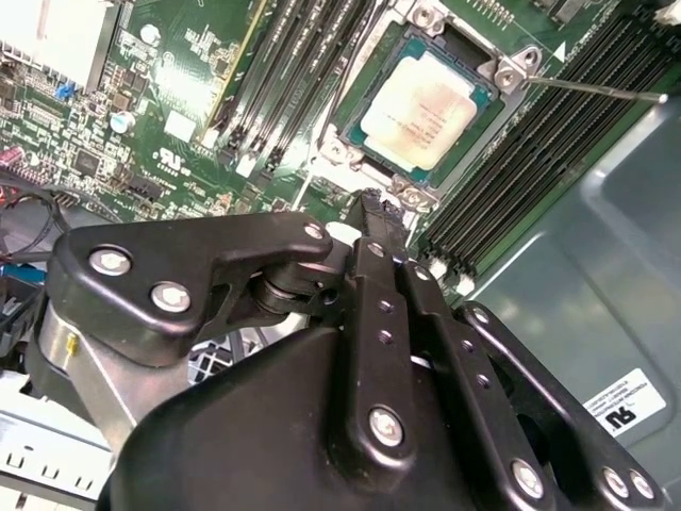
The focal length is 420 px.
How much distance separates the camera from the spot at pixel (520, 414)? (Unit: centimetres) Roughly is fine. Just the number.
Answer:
10
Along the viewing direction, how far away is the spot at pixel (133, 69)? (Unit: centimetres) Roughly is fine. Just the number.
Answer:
19
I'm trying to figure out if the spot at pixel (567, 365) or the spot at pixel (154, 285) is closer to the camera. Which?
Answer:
spot at pixel (154, 285)
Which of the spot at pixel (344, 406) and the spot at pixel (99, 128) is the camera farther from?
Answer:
spot at pixel (99, 128)
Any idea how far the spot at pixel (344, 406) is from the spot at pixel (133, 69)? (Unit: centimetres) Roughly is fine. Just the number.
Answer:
20
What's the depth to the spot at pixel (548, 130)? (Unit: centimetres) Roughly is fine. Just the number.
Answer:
20
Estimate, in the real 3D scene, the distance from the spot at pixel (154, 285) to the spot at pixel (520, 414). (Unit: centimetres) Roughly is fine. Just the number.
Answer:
9
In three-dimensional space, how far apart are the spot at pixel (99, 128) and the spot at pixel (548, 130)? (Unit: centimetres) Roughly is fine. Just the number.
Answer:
22
